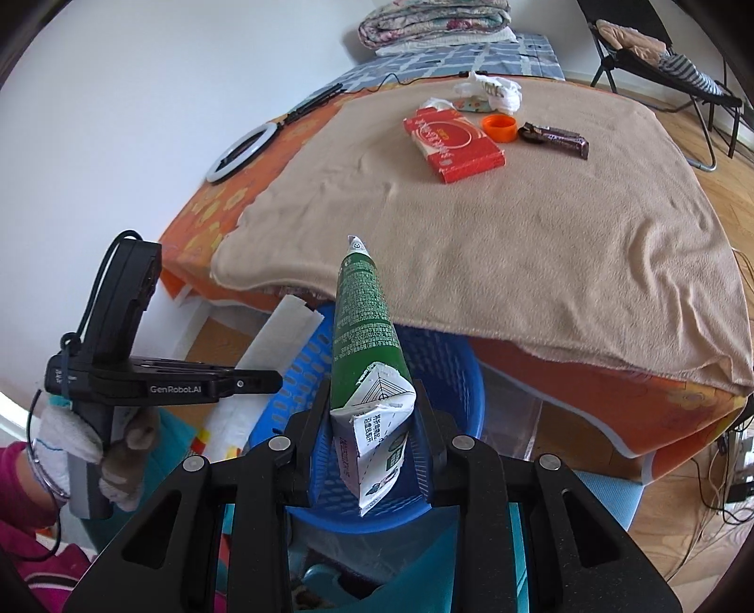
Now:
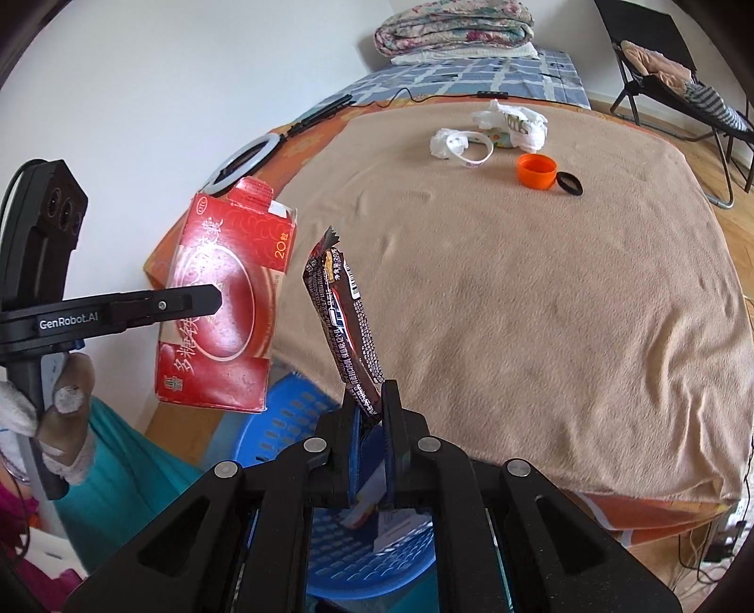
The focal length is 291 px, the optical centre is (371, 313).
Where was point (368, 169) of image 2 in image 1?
[366, 139]
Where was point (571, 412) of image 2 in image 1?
[568, 294]
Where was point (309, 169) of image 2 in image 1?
[310, 146]
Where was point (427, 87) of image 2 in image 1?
[412, 73]
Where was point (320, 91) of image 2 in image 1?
[310, 85]
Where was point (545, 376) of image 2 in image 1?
[539, 267]
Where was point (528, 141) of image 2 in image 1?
[504, 103]
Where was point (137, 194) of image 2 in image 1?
[140, 186]
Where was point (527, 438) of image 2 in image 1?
[533, 318]
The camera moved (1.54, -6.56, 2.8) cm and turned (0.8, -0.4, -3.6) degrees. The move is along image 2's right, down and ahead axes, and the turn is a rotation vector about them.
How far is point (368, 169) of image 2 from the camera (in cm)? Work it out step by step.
In image 1: (366, 139)
Lens distortion: too large to triangulate
Depth by eye ≈ 36.7 cm
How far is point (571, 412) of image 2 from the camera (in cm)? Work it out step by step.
In image 1: (568, 294)
Lens distortion: too large to triangulate
Depth by eye ≈ 14.6 cm
